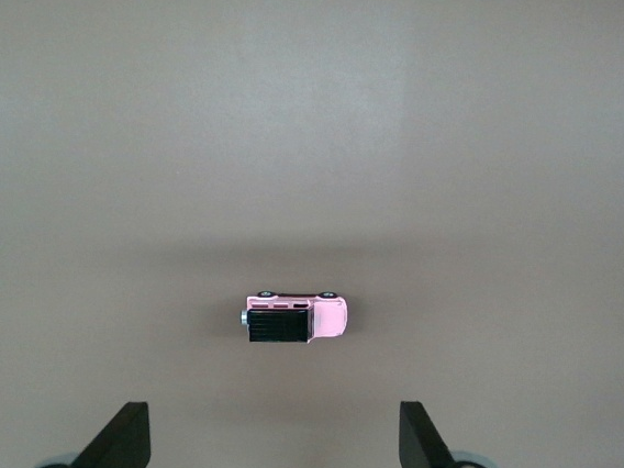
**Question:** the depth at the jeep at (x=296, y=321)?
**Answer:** 0.500 meters.

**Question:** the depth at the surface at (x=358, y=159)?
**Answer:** 0.510 meters.

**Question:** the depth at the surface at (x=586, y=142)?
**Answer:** 0.516 meters.

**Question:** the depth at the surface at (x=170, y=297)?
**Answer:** 0.534 meters.

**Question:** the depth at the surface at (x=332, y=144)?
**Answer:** 0.506 meters.

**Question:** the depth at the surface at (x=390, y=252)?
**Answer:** 0.531 meters.

